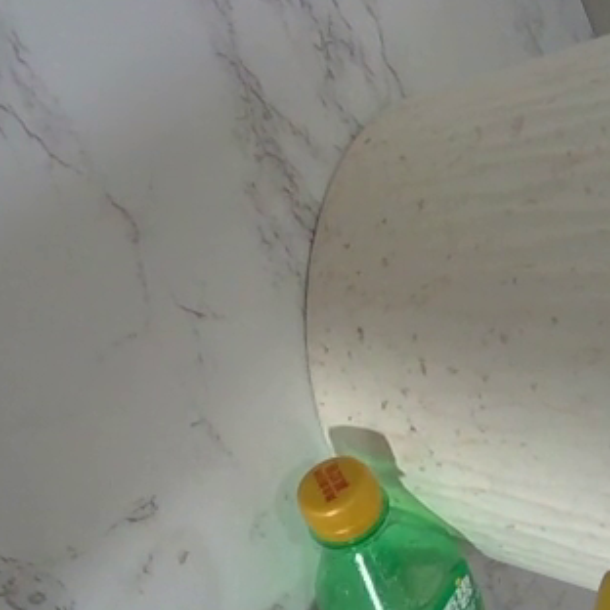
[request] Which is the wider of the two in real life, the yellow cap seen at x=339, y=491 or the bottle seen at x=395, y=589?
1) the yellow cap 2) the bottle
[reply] 2)
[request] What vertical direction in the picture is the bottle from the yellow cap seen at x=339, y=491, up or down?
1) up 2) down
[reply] 2)
